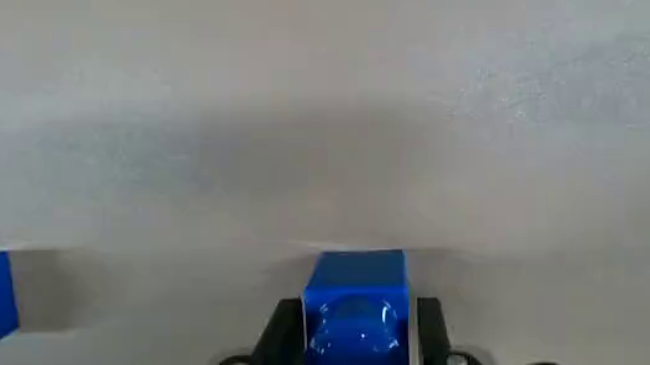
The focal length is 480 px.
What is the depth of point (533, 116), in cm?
17.2
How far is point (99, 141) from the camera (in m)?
0.174
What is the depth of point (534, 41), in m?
0.170
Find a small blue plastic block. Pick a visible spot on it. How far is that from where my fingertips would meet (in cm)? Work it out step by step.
Where the fingertips would meet: at (362, 317), depth ≈ 15.6 cm
Small blue plastic block: at (355, 296), depth ≈ 14.6 cm
Ahead = object depth - fingertip depth = 14.6 - 15.6 = -1.0 cm
Right of the fingertips ≈ -0.2 cm
Down from the fingertips ≈ -1.0 cm
Straight-line distance = √(ahead² + right² + down²) = √((-1.0)² + (-0.2)² + (-1.0)²) = 1.4 cm
